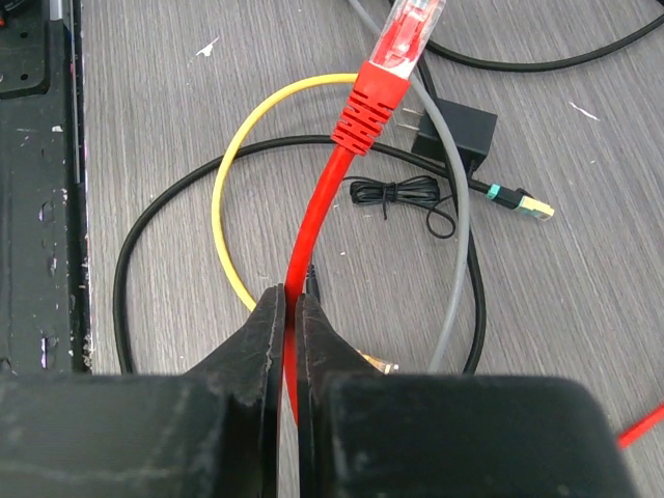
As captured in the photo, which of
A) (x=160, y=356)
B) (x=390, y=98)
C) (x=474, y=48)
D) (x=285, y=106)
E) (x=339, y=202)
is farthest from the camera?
(x=474, y=48)

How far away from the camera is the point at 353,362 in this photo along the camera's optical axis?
0.09 metres

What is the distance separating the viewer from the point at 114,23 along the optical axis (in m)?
0.35

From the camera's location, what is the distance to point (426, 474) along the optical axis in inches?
1.21

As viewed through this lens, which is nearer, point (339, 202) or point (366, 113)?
point (366, 113)

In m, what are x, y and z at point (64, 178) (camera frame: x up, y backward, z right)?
(0.051, -0.311, -0.194)

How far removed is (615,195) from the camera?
0.33 metres

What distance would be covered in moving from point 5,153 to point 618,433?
0.46m

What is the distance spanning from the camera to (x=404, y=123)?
33.3 centimetres

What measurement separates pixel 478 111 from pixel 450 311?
0.491 ft

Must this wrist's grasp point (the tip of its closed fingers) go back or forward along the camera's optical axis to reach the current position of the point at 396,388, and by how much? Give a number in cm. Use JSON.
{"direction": "back", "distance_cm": 11.4}

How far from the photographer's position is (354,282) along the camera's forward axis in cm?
30.1

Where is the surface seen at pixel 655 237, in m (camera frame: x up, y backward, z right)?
(0.008, -0.322, 0.221)

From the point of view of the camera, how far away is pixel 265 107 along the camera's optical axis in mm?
288

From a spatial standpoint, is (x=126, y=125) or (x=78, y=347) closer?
(x=78, y=347)

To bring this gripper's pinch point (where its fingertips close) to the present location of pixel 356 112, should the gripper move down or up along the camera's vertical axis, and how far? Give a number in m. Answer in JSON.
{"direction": "up", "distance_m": 0.054}

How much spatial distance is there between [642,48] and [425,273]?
10.25 inches

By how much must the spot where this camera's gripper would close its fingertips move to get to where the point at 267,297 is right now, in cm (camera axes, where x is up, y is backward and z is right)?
(0.3, 1.7, -0.6)

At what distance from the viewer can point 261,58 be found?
350 millimetres

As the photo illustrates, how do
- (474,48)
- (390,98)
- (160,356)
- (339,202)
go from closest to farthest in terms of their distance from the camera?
1. (390,98)
2. (160,356)
3. (339,202)
4. (474,48)

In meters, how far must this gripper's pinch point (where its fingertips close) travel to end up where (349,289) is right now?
0.15

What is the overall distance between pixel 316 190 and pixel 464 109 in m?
0.23

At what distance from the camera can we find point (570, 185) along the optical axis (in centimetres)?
33.0

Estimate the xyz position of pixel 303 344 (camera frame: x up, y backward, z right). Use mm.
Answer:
(-21, -96, -6)

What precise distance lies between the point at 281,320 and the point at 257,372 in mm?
35

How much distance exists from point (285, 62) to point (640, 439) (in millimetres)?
350

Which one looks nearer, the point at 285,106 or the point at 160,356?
the point at 160,356
